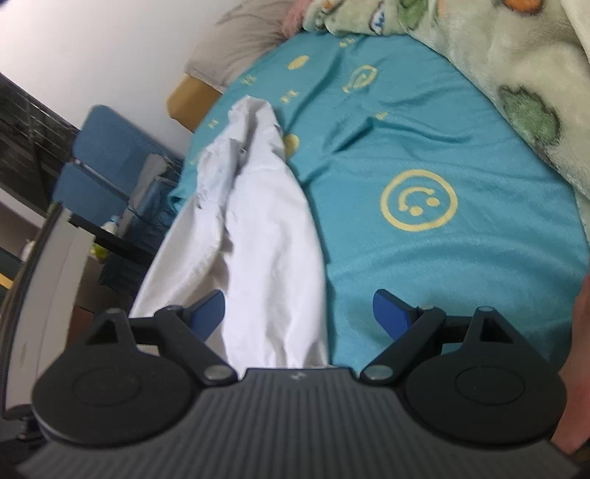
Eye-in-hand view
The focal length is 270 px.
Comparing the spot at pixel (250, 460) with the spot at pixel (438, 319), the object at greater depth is the spot at pixel (438, 319).
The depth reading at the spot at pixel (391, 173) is 29.0 cm.
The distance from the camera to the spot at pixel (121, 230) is 112.6 cm.
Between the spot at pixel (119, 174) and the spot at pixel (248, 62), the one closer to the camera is the spot at pixel (248, 62).
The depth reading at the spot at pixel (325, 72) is 52.1 cm.
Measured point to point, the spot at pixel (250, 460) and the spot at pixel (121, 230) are 138.8 cm apart.
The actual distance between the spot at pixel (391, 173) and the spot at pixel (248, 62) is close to 88.6 cm.
